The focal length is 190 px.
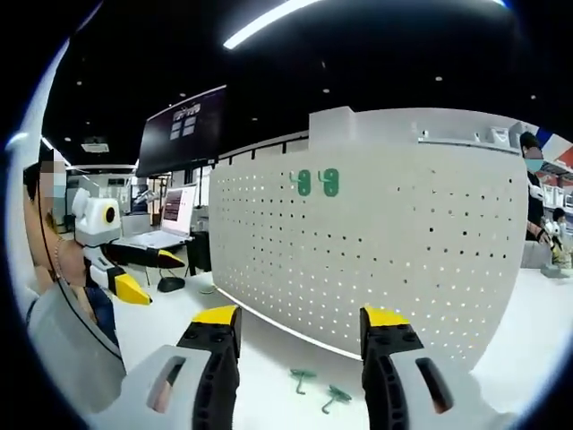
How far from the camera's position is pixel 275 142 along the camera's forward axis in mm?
4080

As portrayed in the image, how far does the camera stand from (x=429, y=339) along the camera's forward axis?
0.657 ft

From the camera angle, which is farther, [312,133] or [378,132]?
[312,133]

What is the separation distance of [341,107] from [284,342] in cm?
324.0

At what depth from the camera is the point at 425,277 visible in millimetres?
212

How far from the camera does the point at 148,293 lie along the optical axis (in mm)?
425

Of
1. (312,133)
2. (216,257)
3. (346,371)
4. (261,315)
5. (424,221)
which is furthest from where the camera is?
(312,133)

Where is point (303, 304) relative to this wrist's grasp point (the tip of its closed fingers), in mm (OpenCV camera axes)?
(2, 106, 213)

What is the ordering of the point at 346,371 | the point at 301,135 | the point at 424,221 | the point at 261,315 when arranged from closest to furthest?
1. the point at 424,221
2. the point at 346,371
3. the point at 261,315
4. the point at 301,135

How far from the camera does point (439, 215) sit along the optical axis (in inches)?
7.85

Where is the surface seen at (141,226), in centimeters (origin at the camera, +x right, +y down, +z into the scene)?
(-353.9, 13.6, 324.9)

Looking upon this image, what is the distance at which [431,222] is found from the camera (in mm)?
207

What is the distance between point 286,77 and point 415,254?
111.55 inches

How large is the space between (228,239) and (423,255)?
43.6 centimetres

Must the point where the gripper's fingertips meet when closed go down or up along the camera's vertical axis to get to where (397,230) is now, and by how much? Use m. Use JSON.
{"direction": "up", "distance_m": 0.041}

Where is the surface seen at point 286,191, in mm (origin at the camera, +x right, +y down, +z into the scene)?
(-19, -53, 345)

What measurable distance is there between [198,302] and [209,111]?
703 millimetres

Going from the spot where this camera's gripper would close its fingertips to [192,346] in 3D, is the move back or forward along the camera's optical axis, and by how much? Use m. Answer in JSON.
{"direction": "back", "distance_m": 0.074}

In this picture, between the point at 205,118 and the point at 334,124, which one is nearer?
the point at 205,118

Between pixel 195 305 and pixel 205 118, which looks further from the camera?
pixel 205 118

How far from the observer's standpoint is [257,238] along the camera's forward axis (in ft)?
1.322

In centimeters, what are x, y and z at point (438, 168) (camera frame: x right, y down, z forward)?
(18.7, -6.8, 19.4)

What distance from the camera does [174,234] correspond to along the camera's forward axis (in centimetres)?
78.1

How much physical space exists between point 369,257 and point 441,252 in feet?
0.360

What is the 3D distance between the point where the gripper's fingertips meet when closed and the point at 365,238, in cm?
16.6

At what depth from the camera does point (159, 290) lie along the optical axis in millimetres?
460

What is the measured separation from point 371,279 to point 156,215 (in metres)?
5.048
